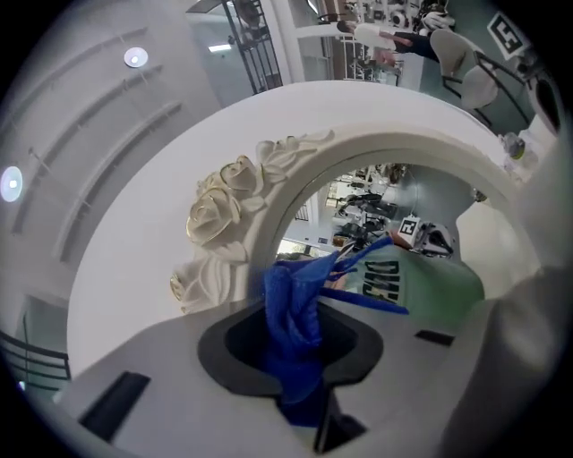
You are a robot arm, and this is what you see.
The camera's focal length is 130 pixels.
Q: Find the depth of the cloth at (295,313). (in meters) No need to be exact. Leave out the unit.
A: 0.08
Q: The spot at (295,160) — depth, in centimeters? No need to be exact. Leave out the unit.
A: 14
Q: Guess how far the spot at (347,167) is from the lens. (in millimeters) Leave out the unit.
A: 185
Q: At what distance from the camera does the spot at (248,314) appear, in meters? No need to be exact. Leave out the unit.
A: 0.07
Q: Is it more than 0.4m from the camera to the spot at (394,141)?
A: no
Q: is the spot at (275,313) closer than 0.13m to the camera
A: yes
